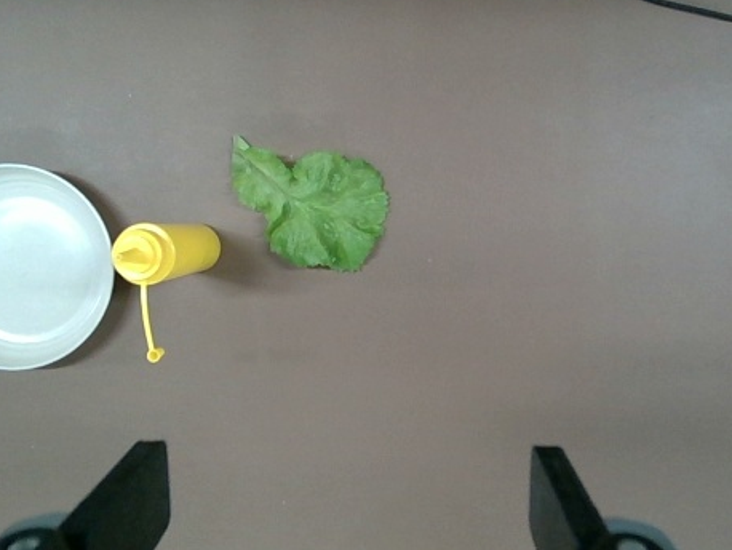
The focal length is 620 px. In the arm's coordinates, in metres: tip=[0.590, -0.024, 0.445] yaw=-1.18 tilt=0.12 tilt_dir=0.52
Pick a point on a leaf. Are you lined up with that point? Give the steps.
Leaf: pixel (322, 203)
Going straight down, the gripper lands at: (387, 298)
Offset right in the picture: about -0.062 m
Offset up in the picture: about 0.093 m
Picture right, in the arm's axes = (cos(yaw), sin(yaw)) = (cos(-1.18), sin(-1.18)) = (0.381, -0.925)
Picture up, in the arm's axes = (-sin(yaw), cos(yaw)) = (0.925, 0.381)
Move = offset right * picture right + offset up * picture up = -0.062 * (0.381, -0.925) + 0.093 * (0.925, 0.381) = (0.062, 0.093) m
Target = tip + move = (0.590, -0.024) + (0.062, 0.093) = (0.652, 0.069) m
Length of the move = sqrt(0.062^2 + 0.093^2) = 0.112 m
Lined up (within 0.02 m)? 0.112 >= 0.02, so no
